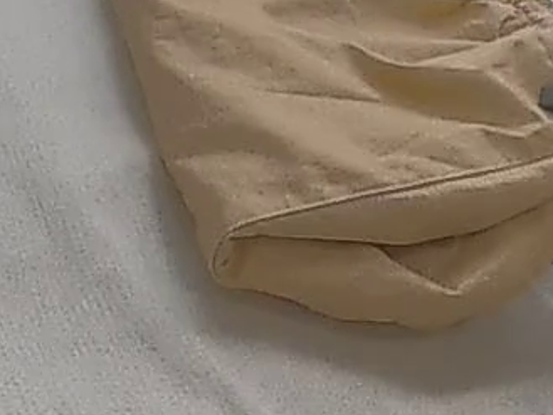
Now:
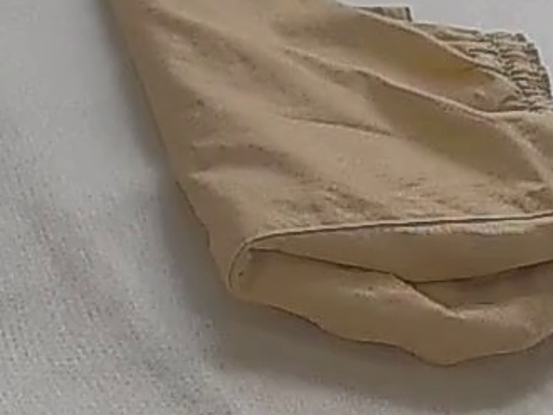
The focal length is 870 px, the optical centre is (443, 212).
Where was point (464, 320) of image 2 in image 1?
[455, 293]
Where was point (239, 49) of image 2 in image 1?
[228, 31]
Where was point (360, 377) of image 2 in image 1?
[354, 354]
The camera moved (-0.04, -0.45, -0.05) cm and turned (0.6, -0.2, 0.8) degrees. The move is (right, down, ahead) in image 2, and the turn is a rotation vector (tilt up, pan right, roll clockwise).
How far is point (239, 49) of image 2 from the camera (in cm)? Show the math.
Same point in image 1: (228, 31)
Lens distortion: too large to triangulate
Depth by eye ~ 37.9 cm
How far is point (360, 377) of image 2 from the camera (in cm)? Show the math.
Same point in image 1: (354, 354)
Lens distortion: small
Without the rotation = (354, 354) rotated by (-0.6, 0.2, -0.8) degrees = (359, 365)
Parallax in y = 365 - 377 = -12 px
Pixels from centre = 365 - 212 = 153 px
Depth = (focal length * move down - pixels from centre * move ahead) / parallax = (870 * (-0.45) - 153 * (-0.05)) / (-12) = (-391.5 - (-7.65)) / (-12) = -383.85 / (-12) = 32.0 cm
